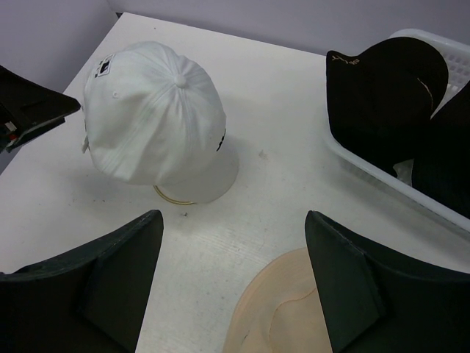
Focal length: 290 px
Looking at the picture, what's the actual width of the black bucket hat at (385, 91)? 15.0 cm
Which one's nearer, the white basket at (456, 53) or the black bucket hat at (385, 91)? The black bucket hat
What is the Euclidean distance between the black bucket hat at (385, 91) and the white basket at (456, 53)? 17.8 cm
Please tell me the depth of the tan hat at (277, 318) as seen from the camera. 22.1 cm
